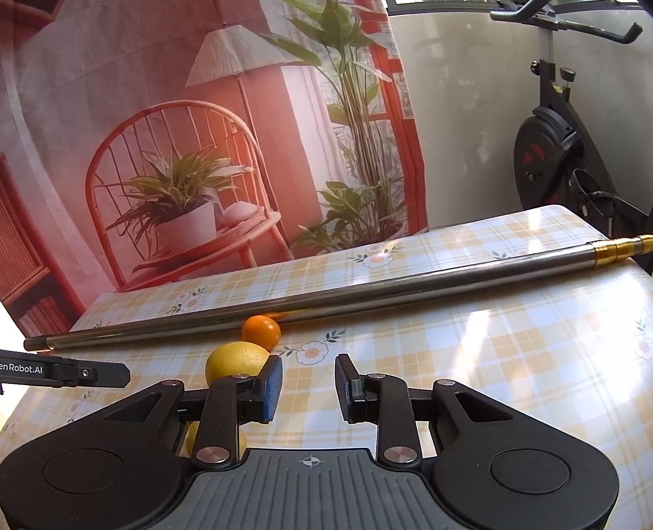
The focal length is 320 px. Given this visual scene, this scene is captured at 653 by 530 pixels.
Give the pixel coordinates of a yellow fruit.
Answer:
(193, 437)

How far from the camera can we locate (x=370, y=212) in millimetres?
909

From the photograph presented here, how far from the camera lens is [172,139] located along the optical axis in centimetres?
58.1

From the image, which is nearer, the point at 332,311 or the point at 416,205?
the point at 332,311

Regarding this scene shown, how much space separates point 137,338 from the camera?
368 mm

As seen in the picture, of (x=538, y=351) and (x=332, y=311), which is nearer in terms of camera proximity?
(x=538, y=351)

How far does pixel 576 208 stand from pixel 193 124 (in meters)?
1.104

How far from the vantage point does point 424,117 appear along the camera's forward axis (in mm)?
1165

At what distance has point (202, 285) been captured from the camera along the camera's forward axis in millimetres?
478

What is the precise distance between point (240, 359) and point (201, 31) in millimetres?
680

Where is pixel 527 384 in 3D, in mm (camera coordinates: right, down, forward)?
(158, 89, 198)

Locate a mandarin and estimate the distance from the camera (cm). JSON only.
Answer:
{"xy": [261, 331], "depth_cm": 30.0}

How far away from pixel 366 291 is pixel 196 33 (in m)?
0.649

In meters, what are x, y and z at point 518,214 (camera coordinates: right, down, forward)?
(0.299, -0.082, 0.427)

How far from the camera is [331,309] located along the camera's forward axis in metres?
0.319

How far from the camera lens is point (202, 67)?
0.551 m

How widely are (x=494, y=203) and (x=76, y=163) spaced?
1.548 meters

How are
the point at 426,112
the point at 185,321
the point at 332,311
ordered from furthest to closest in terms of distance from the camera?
the point at 426,112 → the point at 185,321 → the point at 332,311

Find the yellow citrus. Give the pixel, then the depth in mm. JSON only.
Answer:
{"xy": [237, 362], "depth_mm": 236}

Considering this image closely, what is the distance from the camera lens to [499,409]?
7.0 cm
